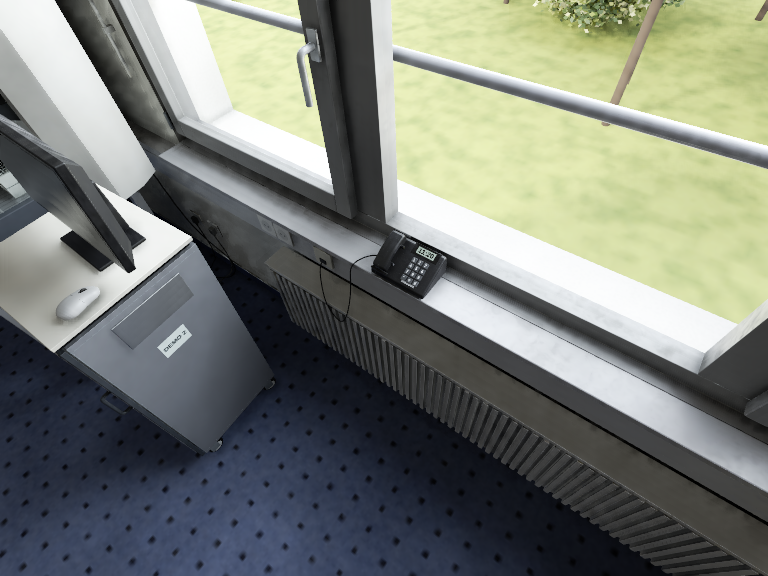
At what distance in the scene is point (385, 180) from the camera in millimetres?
1199

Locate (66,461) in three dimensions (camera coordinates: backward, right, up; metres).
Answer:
(-1.855, -1.412, -0.772)

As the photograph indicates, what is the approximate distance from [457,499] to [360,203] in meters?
1.232

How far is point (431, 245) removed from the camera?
4.124 ft

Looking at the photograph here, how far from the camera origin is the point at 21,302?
1.098 m

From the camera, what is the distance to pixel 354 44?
3.046ft

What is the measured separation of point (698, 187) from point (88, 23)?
28.942 feet

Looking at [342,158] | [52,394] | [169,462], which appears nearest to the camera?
[342,158]

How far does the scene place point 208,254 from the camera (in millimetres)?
2572

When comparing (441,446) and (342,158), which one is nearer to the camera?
(342,158)

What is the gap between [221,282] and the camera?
2.431m

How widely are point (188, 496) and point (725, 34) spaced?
1501.6cm

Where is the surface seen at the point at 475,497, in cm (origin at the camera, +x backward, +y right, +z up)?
(-168.0, 36.9, -84.4)

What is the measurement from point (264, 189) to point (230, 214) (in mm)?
507

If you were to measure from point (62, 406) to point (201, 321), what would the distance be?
1219 millimetres

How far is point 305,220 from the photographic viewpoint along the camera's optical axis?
1.432m

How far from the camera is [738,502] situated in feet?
3.277

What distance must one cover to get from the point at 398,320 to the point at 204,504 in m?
1.134

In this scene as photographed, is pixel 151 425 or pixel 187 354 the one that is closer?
pixel 187 354

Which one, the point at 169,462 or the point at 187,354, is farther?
the point at 169,462

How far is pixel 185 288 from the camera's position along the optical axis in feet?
4.167

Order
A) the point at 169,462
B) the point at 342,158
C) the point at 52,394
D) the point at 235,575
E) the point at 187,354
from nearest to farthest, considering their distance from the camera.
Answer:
the point at 342,158, the point at 187,354, the point at 235,575, the point at 169,462, the point at 52,394

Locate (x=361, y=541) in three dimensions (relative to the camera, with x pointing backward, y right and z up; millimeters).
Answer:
(-1610, -87, -978)
